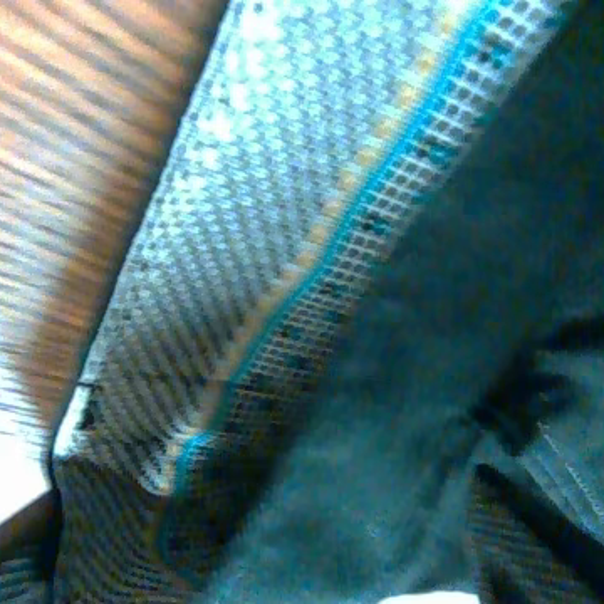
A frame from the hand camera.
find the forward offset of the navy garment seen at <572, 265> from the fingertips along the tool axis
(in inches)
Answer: 0.3 in.
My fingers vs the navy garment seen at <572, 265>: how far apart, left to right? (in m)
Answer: 0.045 m to the right.
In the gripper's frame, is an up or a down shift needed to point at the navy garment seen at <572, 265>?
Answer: Up.
